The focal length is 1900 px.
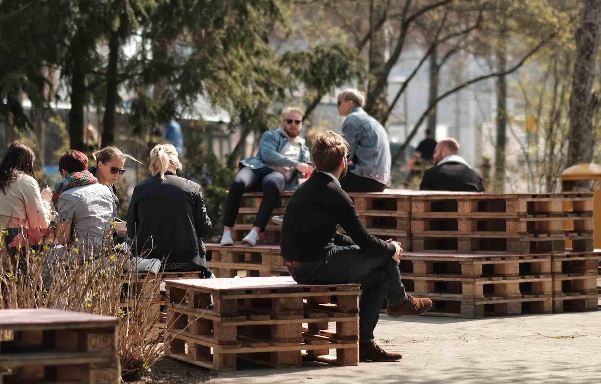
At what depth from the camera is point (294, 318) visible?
13252 mm

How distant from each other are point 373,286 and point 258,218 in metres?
7.46

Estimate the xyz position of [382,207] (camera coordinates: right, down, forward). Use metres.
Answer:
(0.91, 0.17, 21.24)

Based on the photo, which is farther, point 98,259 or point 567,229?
point 567,229

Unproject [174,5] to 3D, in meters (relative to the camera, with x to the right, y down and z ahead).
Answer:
(-2.13, -3.15, 32.11)

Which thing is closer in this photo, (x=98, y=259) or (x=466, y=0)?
(x=98, y=259)

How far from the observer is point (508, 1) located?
4577 centimetres

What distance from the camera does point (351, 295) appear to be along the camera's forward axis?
13621 mm

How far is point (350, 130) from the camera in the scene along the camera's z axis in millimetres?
21299

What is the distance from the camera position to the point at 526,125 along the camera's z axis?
4349cm

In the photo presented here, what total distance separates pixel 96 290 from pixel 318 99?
26450 millimetres

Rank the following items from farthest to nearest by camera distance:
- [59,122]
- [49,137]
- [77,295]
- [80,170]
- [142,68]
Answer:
[49,137], [59,122], [142,68], [80,170], [77,295]

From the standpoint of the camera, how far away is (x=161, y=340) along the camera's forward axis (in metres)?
14.1

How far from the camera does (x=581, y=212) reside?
2035 centimetres

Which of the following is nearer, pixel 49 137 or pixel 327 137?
pixel 327 137

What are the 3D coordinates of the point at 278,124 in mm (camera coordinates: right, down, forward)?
(-388, -1168, 32933)

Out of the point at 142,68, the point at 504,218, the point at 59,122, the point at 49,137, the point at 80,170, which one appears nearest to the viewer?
the point at 80,170

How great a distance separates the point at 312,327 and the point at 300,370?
151cm

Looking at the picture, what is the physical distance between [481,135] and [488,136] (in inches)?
443

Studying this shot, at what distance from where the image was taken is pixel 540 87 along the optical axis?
61.8 metres

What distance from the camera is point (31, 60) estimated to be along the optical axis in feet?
97.9

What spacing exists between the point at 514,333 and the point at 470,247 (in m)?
2.93

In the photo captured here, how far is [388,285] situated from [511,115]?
1395 inches
